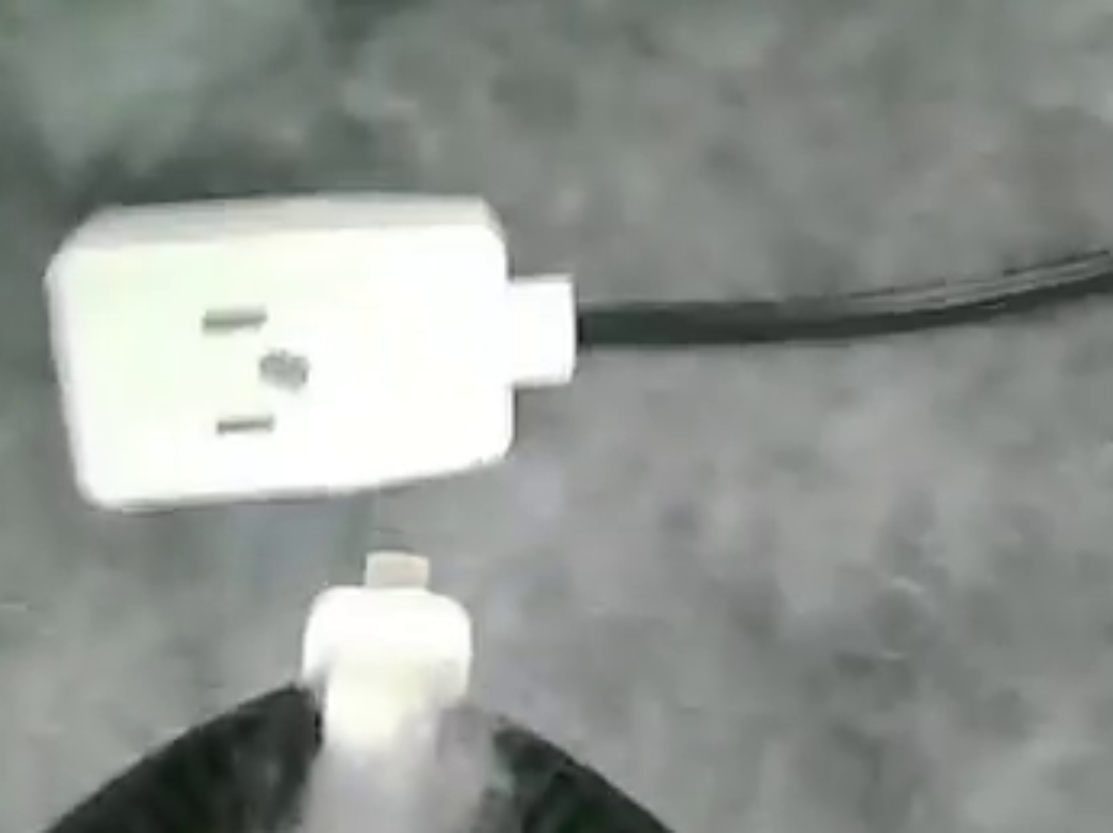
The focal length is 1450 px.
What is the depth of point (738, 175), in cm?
16.4
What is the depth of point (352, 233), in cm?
15.0
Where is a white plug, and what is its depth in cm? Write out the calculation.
Pixel: (336, 342)
Endpoints: (58, 363), (575, 327)
Span in the image = sqrt((575 - 58)^2 + (363 - 327)^2) = 518 px
True span ≈ 5.5 cm
Distance = focal length * true span / span in the image = 1450 * 5.5 / 518 = 15.4 cm
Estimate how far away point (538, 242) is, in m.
0.169
